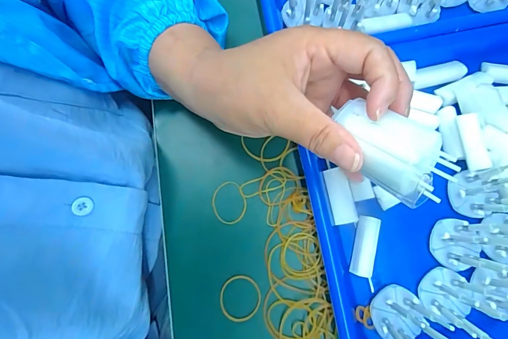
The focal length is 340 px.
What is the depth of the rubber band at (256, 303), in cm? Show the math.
Opposite edges: (240, 274), (240, 322)
True size ≈ 3.8 cm
Apparent size = 322 − 274 = 48 px
Distance from the camera = focal length × true size / apparent size = 340 × 3.8 / 48 = 26.9 cm
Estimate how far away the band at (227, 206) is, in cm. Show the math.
Opposite edges: (229, 181), (229, 225)
True size ≈ 3.8 cm
Apparent size = 225 − 181 = 44 px
Distance from the camera = focal length × true size / apparent size = 340 × 3.8 / 44 = 29.4 cm
